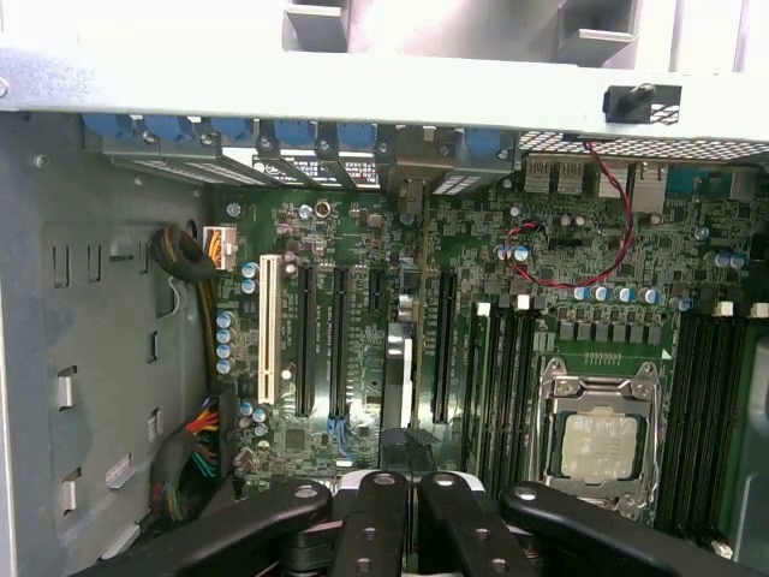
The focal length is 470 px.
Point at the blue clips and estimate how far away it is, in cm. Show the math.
Position in the image: (294, 130)
Edge pixels: (275, 135), (315, 135)
Apparent size = 315 - 275 = 40 px
True size ~ 1.3 cm
Distance = focal length * true size / apparent size = 470 * 1.3 / 40 = 15.3 cm
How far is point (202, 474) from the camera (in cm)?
26.1
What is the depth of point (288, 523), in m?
0.09
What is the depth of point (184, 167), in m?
0.19
